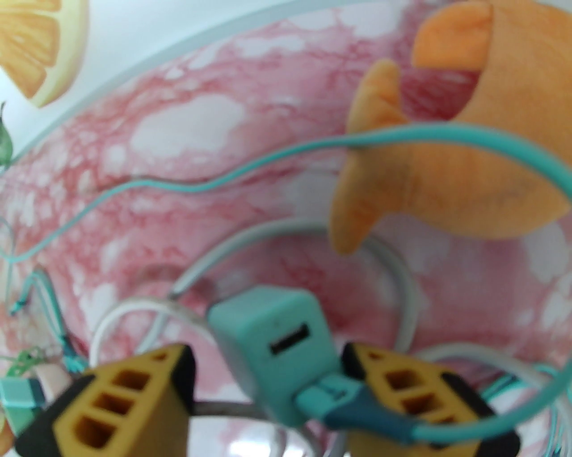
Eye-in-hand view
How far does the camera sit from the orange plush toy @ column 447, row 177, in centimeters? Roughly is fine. 7
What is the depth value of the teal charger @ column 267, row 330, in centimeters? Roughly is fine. 7
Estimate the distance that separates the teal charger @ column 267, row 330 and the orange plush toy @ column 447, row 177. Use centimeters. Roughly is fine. 6
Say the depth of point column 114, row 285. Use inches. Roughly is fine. 7
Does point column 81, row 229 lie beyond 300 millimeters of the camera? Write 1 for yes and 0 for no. 0
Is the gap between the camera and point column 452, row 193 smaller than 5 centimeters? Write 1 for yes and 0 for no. 0
